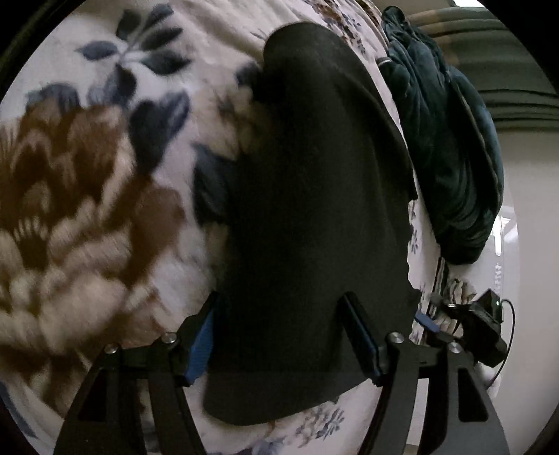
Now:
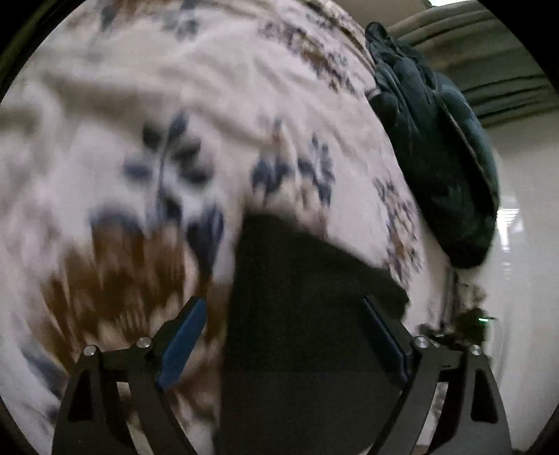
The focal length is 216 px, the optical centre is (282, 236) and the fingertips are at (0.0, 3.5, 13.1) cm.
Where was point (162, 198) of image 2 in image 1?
[116, 78]
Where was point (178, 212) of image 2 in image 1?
[130, 91]
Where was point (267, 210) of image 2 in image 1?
[252, 112]
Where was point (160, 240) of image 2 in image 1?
[97, 114]
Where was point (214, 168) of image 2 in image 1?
[191, 54]
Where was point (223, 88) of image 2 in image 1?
[221, 0]
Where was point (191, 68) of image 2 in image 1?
out of view
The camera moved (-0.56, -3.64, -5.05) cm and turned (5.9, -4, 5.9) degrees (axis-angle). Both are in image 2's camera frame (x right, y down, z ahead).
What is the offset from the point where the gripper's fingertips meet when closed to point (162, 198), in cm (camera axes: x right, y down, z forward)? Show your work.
Same point in image 1: (116, 78)
Lens distortion: too large to triangulate
Depth by eye ~ 11.5 cm
Right of the camera ~ -7.3 cm
Down from the camera ~ -2.3 cm
From the fingertips = (right, down, depth) - fingertips = (-7.3, -2.3, 11.5) - (0.0, 3.5, 13.1) = (-7.3, -5.8, -1.6) cm
Is that point where the fingertips would close? no
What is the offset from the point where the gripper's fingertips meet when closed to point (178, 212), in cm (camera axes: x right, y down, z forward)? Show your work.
Same point in image 1: (130, 91)
Lens distortion: too large to triangulate
Depth by eye ~ 12.1 cm
Right of the camera ~ -6.4 cm
Down from the camera ~ -1.5 cm
From the fingertips = (right, down, depth) - fingertips = (-6.4, -1.5, 12.1) - (0.0, 3.5, 13.1) = (-6.4, -5.0, -1.0) cm
Is that point where the fingertips would close? no
